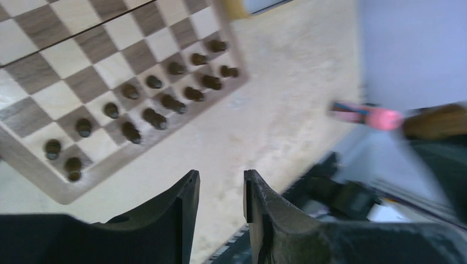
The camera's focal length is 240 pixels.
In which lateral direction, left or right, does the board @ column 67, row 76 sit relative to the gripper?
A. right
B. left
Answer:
B.
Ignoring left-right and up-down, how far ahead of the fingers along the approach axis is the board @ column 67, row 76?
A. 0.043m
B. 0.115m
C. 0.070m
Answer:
B.
